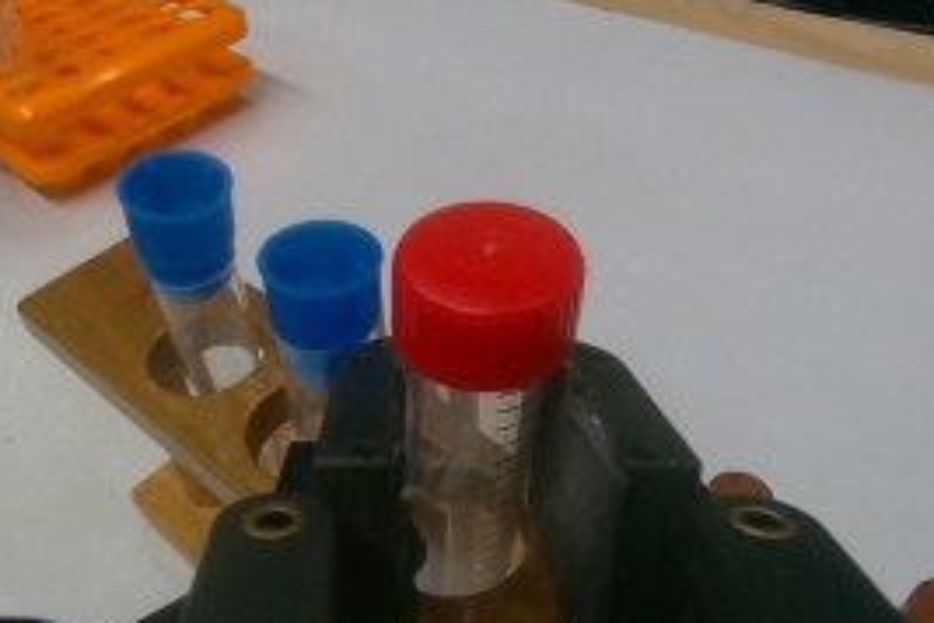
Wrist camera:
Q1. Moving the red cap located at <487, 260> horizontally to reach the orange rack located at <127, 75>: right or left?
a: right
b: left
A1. b

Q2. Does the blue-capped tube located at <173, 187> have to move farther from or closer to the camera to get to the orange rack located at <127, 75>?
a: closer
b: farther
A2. b

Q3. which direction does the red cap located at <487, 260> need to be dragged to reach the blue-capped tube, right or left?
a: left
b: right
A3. a

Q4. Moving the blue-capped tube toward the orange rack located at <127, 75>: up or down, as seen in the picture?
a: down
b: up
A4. b

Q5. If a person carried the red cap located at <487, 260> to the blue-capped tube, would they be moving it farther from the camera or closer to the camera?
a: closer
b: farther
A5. b

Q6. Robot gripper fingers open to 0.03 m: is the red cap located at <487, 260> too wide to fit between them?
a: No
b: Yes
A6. a

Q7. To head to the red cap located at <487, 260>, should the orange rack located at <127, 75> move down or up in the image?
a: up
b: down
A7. b

